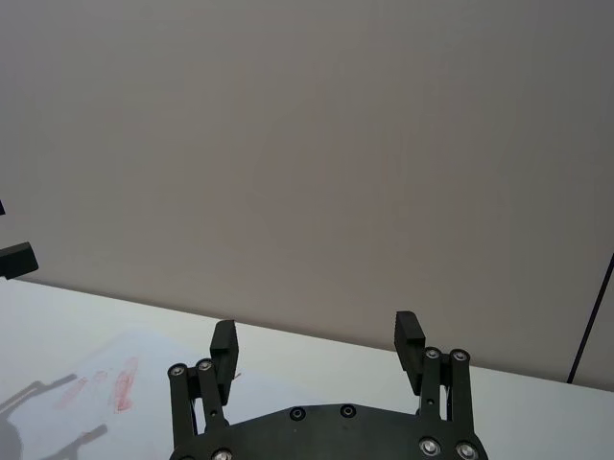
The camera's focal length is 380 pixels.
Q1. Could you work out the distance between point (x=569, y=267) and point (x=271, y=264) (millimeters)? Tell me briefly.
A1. The straight-line distance between point (x=569, y=267) and point (x=271, y=264) is 300 mm.

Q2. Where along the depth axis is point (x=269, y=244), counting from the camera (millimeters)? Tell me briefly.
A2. Seen from the camera, point (x=269, y=244) lies at a depth of 428 mm.

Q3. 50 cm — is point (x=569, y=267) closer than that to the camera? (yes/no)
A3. yes

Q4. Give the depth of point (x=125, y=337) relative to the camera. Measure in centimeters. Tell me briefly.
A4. Point (x=125, y=337) has a depth from the camera of 44.9 cm.

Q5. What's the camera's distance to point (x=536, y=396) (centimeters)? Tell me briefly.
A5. From where the picture was taken, point (x=536, y=396) is about 37.9 cm away.

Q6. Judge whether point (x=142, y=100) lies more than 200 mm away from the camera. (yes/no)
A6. yes

